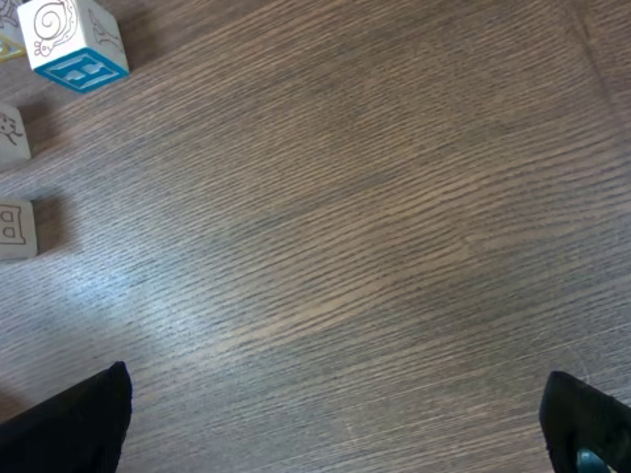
To point right at the blue-faced cube at [70, 28], the image-frame shift for the gripper is up.
Along the tool axis, the blue-faced cube at [70, 28] sits beyond the tool tip by 0.14m.
To reach the blue-faced cube at [70, 28], the hand has to go left.
